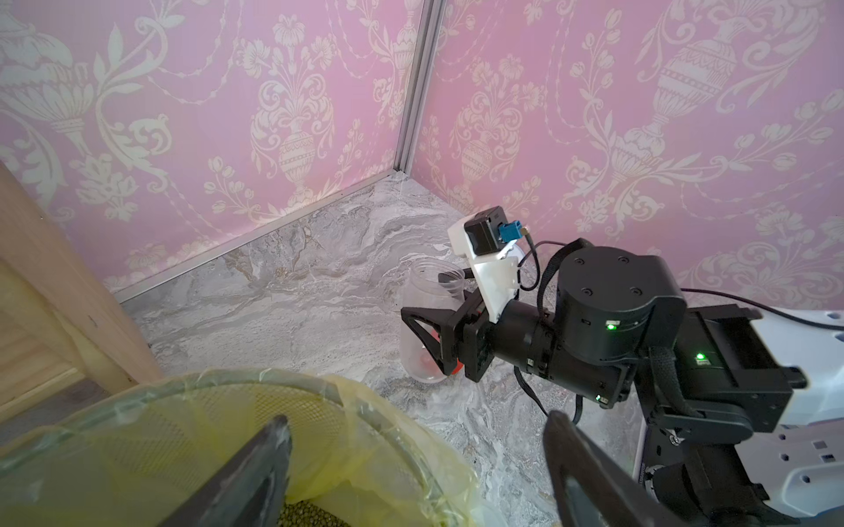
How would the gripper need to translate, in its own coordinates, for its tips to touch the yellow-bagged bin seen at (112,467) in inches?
5.8 inches left, 2.4 inches down and 0.9 inches forward

